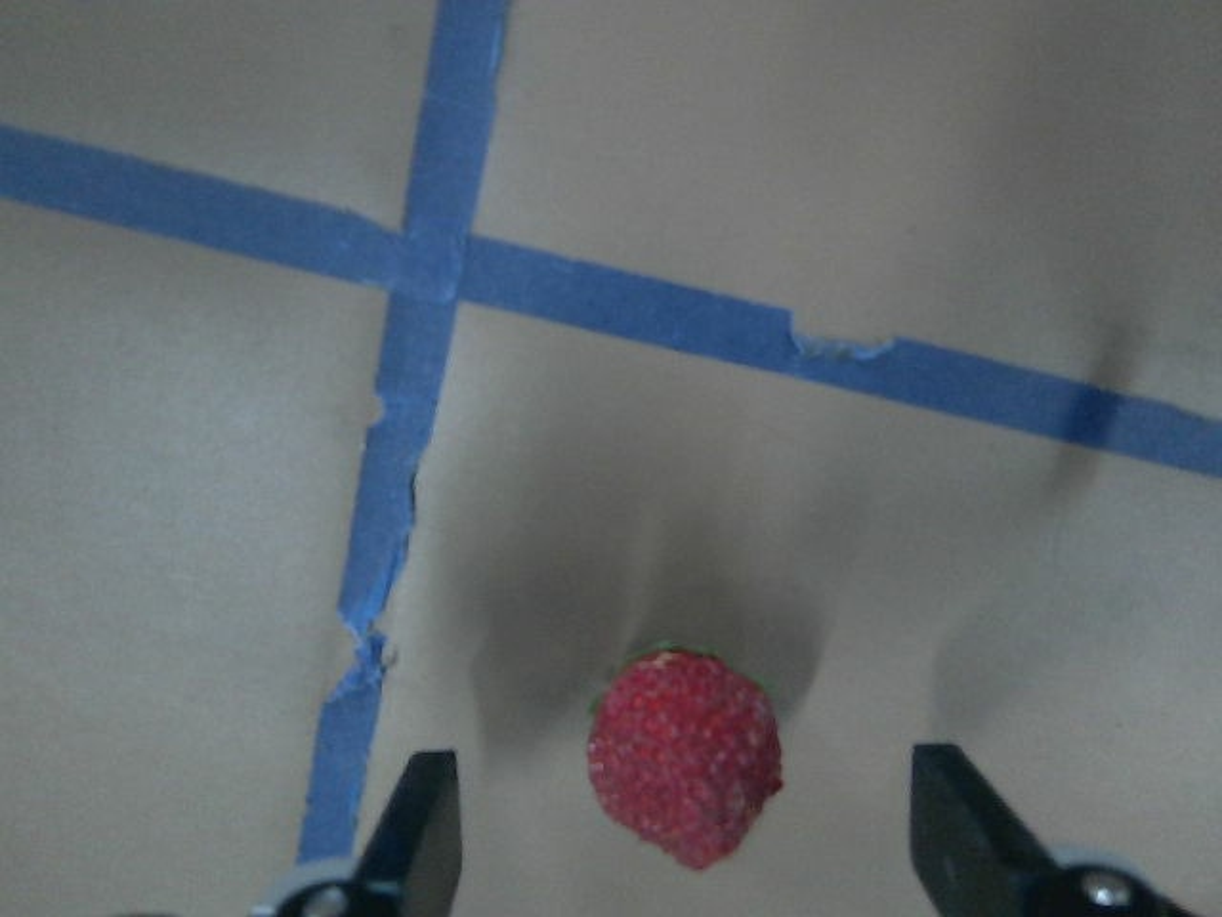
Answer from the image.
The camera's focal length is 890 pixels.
Guess how far the strawberry is from the lens.
A. 22.8 centimetres
B. 71.6 centimetres
C. 40.4 centimetres
D. 12.9 centimetres
=> D
What's the minimum gripper opening that fits around the strawberry?
A. 2.8 centimetres
B. 4.9 centimetres
=> A
